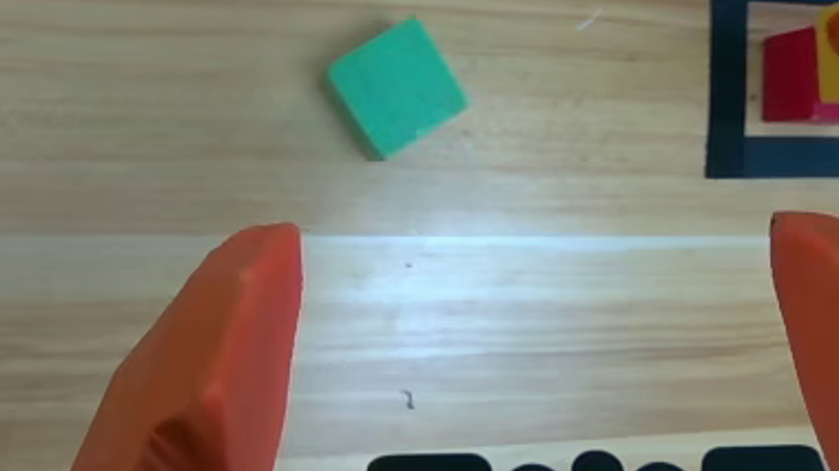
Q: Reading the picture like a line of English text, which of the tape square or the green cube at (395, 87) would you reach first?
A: the green cube
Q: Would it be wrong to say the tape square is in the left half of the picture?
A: yes
